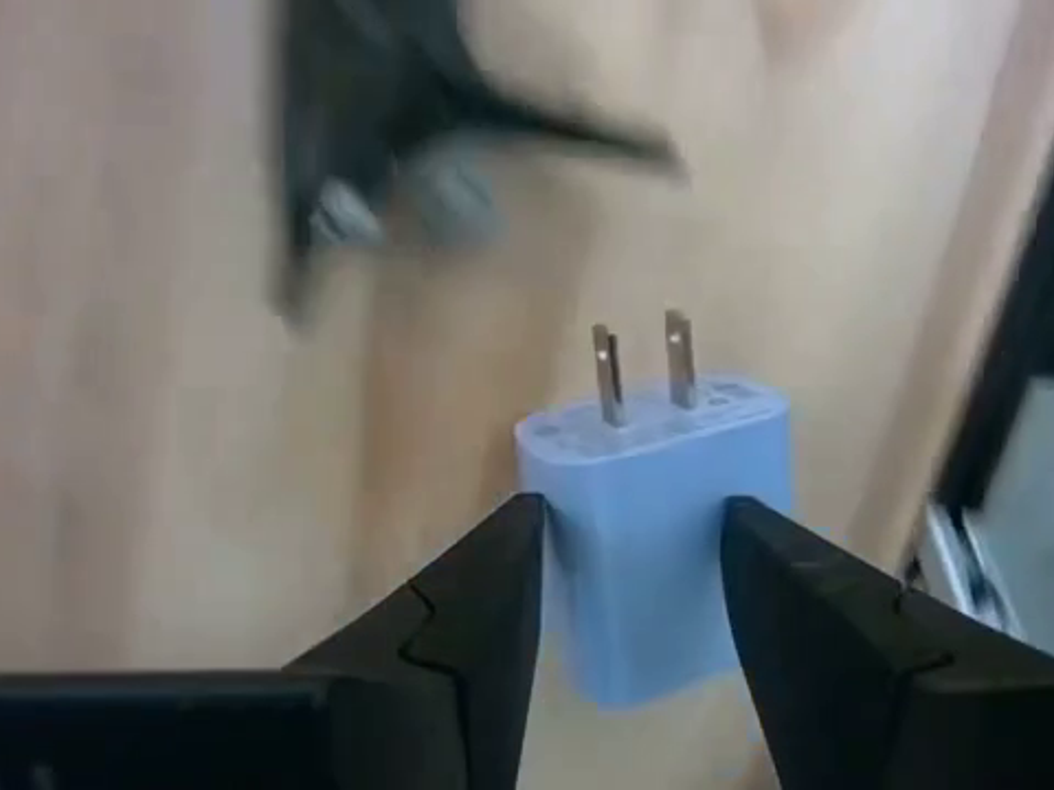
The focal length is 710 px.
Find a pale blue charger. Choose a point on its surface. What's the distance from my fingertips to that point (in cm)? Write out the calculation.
Where the fingertips would meet: pixel (634, 526), depth ≈ 11.0 cm
Pale blue charger: pixel (655, 527), depth ≈ 9.6 cm
Ahead = object depth − fingertip depth = 9.6 − 11.0 = -1.4 cm
Right of the fingertips ≈ 0.2 cm
Down from the fingertips ≈ -0.2 cm
Total distance = √(ahead² + right² + down²) = √((-1.4)² + 0.2² + (-0.2)²) = 1.4 cm
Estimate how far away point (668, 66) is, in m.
0.08
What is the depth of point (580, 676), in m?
0.10
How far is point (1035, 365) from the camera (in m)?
0.11
